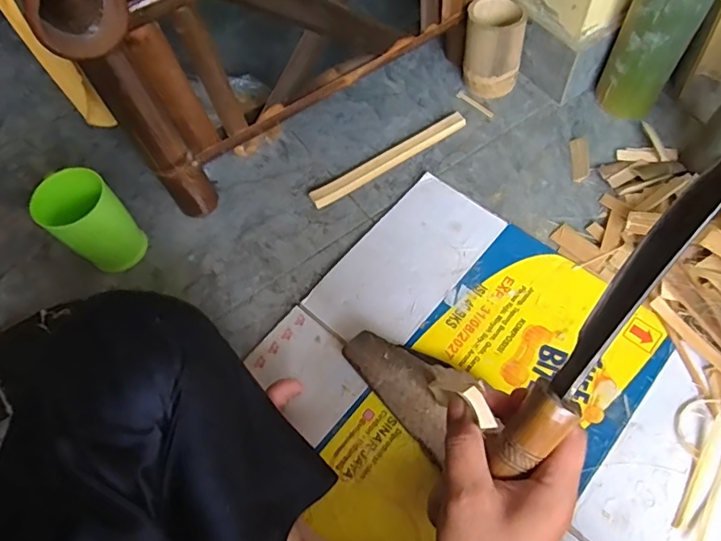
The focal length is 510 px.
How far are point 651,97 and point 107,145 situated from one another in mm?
863

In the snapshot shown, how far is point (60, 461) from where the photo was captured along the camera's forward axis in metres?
0.382

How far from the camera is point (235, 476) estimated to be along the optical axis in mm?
427

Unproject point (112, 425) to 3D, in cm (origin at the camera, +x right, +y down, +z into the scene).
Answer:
(-19.1, 12.0, 39.8)

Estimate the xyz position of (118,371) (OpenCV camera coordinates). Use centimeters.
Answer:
(-19.2, 8.1, 41.2)

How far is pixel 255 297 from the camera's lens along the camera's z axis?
0.694 m

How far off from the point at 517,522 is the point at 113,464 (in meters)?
0.296

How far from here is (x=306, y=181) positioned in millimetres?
775

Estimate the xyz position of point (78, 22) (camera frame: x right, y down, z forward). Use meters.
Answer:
(-0.261, -0.230, 0.486)

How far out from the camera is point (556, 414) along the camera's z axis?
290 millimetres

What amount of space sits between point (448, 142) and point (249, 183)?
1.036 ft

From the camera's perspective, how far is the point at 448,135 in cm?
78.8

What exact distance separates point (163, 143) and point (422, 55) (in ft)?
1.601

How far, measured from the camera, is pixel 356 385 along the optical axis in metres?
0.622

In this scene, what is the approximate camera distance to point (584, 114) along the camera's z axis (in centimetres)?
79.2

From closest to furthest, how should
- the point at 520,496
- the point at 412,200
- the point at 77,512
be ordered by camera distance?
the point at 520,496
the point at 77,512
the point at 412,200

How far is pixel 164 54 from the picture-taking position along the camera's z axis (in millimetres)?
561

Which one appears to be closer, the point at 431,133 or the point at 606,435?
the point at 606,435

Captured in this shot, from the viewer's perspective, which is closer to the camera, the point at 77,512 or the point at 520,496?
the point at 520,496

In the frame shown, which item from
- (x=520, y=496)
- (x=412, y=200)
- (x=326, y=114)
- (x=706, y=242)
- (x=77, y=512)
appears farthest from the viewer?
(x=326, y=114)

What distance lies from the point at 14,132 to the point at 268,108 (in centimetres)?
51.6

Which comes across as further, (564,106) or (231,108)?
(564,106)

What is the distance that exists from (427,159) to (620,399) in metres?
0.429
